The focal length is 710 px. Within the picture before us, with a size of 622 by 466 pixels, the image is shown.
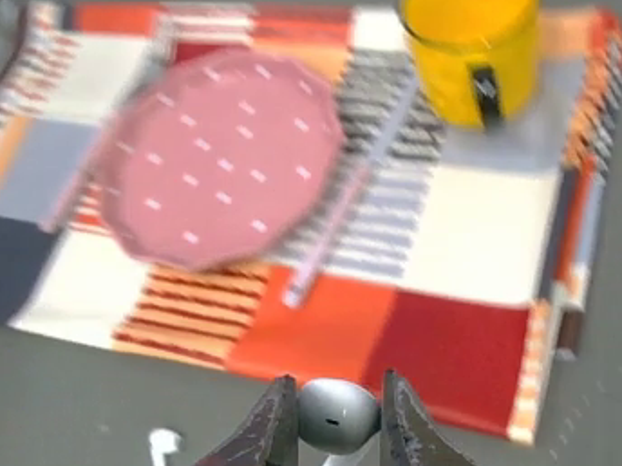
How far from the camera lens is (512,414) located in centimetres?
38.5

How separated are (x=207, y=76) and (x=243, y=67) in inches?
1.25

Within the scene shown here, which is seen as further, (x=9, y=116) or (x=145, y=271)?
(x=9, y=116)

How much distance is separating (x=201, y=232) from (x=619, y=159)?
0.293 m

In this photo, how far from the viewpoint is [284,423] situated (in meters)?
0.129

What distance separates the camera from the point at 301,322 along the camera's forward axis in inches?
18.24

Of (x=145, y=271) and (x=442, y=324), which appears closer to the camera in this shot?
(x=442, y=324)

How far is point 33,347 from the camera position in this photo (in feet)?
1.732

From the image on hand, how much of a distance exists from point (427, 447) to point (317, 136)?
438 millimetres

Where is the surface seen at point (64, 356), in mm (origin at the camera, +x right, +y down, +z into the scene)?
(-177, 90, 516)

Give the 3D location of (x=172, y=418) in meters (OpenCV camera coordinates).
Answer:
(-0.091, 0.122, 0.464)

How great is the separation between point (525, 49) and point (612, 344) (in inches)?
7.56

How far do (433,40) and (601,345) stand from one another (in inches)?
8.89

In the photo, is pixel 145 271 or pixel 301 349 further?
pixel 145 271

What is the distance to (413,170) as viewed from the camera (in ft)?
1.647

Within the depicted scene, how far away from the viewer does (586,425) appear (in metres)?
0.382

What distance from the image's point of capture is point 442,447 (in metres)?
0.103

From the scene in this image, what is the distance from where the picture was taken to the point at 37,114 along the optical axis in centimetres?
65.7

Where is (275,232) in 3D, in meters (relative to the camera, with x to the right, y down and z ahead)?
(-0.024, 0.000, 0.500)

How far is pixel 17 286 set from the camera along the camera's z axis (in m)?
0.560

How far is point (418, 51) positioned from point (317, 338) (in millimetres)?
194

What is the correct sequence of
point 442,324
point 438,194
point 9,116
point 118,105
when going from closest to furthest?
point 442,324 < point 438,194 < point 118,105 < point 9,116

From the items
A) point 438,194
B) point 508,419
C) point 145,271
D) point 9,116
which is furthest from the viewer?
point 9,116
